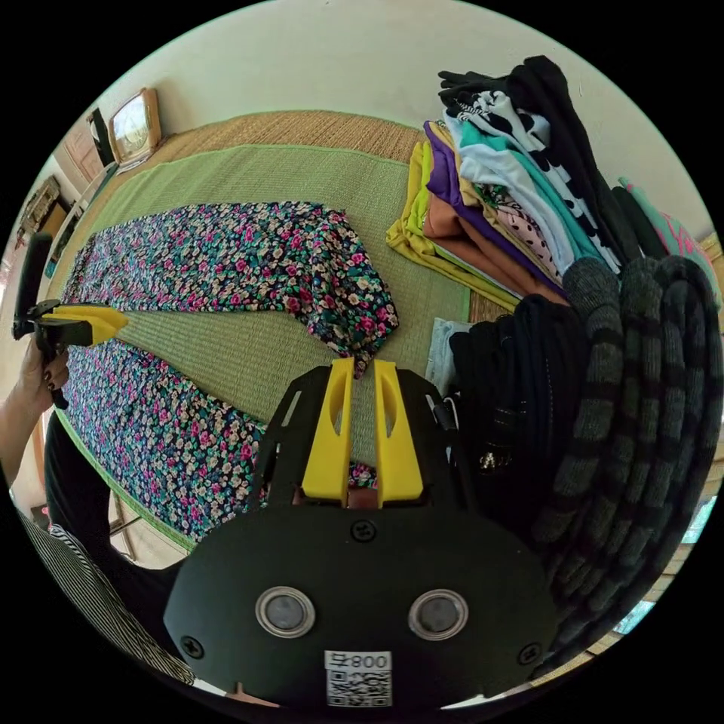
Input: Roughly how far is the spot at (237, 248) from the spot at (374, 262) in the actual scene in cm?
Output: 18.8 centimetres
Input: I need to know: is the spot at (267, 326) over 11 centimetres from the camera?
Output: yes
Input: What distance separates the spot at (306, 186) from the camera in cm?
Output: 25.5 centimetres
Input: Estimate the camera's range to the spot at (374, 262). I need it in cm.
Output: 25.2 centimetres
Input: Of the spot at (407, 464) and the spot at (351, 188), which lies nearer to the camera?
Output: the spot at (407, 464)
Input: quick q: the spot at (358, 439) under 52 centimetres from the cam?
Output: yes
